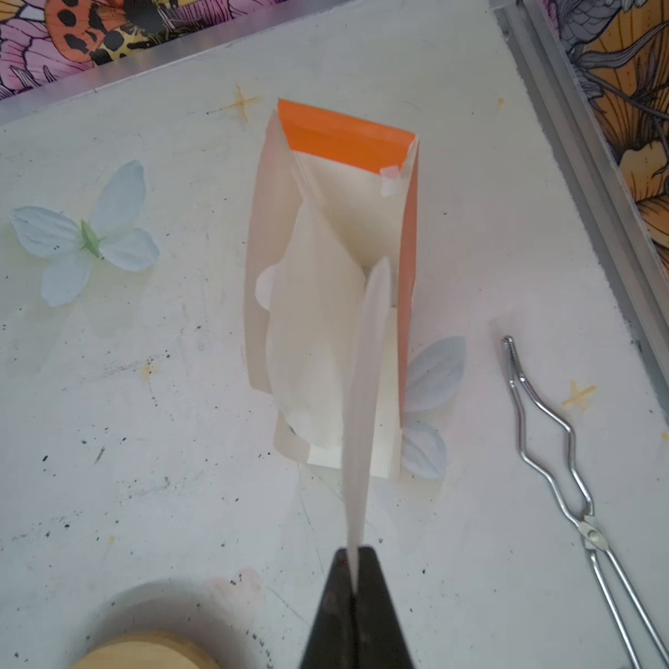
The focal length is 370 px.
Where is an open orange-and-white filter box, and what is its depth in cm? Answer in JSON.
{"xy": [351, 145], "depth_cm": 13.2}
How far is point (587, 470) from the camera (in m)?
0.23
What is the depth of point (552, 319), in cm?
24.5
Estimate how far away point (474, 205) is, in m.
0.26
